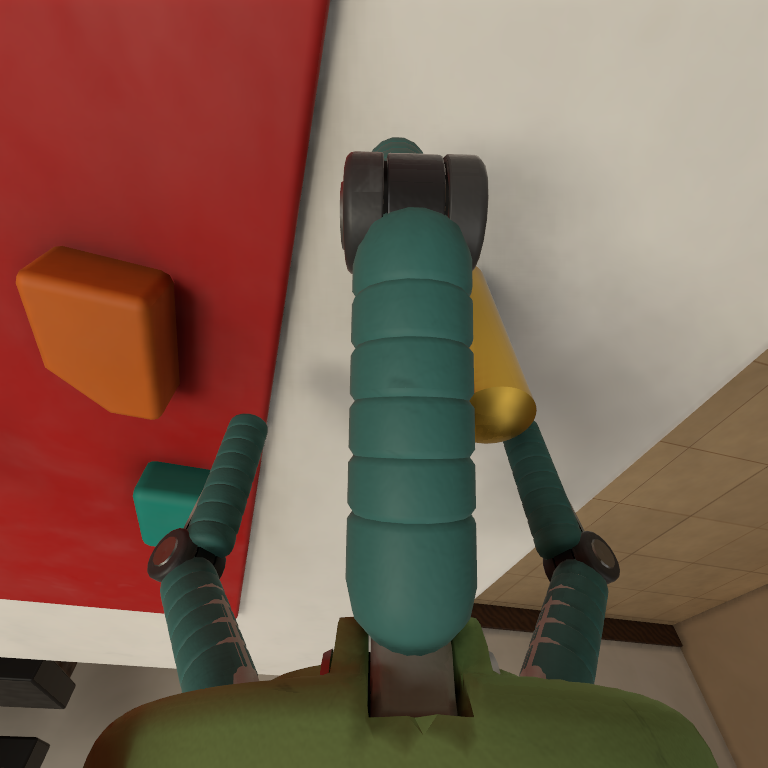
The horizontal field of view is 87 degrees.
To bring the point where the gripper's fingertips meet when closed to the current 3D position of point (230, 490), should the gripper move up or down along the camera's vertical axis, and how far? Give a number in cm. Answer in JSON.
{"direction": "down", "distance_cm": 3.9}

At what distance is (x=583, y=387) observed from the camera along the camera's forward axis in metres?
0.195

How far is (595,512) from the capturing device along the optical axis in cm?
164.7

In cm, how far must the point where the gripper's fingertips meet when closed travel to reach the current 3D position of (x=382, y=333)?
9.0

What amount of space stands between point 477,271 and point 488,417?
0.226ft

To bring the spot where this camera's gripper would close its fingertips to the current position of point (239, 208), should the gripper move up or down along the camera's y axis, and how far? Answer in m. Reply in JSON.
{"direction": "up", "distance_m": 0.051}

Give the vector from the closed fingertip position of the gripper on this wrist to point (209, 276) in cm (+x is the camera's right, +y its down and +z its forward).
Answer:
(-6.5, -3.3, 1.5)

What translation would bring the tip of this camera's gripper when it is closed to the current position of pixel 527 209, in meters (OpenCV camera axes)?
(0.048, -0.054, 0.008)

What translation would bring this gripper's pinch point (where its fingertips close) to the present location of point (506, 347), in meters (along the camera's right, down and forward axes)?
(0.034, -0.004, -0.017)

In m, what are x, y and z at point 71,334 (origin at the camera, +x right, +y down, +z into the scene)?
(-0.106, -0.017, 0.136)

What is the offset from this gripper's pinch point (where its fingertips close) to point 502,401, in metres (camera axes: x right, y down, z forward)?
(0.028, 0.011, -0.031)

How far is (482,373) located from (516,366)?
12 millimetres

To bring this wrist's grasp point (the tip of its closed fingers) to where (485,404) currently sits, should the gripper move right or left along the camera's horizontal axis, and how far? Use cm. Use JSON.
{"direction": "right", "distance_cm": 2.4}

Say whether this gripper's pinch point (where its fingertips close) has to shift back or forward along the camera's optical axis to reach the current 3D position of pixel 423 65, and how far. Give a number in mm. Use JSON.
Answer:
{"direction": "back", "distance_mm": 19}

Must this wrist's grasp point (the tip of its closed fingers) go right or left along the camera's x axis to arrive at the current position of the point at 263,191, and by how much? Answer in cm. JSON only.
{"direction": "left", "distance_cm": 3.9}

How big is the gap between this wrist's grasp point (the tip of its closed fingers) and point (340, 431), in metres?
0.094

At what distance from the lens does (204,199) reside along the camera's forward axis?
0.128 meters

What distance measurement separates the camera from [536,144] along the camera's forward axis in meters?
0.125

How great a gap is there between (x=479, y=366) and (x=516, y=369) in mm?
10

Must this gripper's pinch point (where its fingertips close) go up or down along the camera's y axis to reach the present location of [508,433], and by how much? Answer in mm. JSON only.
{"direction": "down", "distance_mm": 20}
